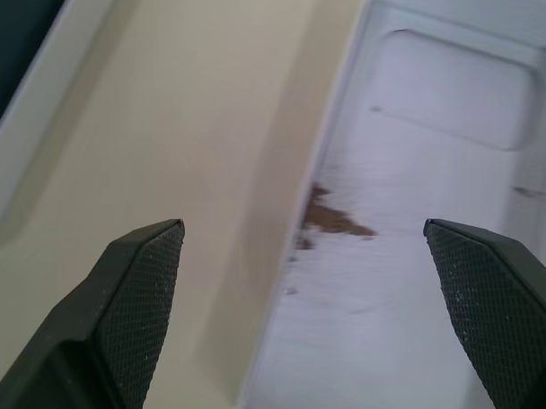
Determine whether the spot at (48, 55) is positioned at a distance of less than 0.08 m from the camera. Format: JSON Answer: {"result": false}
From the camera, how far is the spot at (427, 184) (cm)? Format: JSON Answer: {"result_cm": 16}
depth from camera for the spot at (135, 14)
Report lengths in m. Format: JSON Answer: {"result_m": 0.18}
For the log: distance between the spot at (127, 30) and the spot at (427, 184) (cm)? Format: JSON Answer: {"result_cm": 16}
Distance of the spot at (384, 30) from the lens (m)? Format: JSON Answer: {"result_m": 0.17}
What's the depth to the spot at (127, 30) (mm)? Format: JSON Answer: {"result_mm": 174}
